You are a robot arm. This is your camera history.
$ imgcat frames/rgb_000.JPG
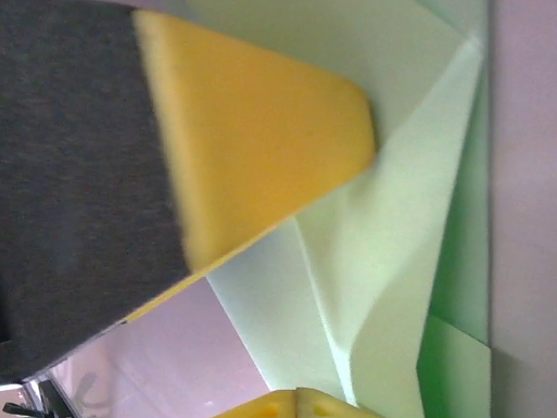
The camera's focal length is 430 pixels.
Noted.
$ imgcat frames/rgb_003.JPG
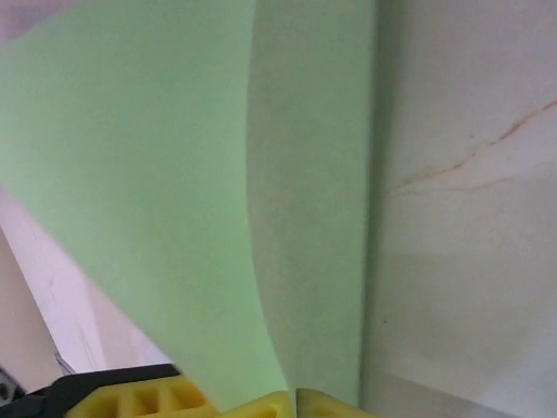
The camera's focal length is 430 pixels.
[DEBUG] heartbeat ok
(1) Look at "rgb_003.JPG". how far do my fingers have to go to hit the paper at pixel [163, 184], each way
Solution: 3.8 centimeters left, 3.7 centimeters up, 4.8 centimeters forward
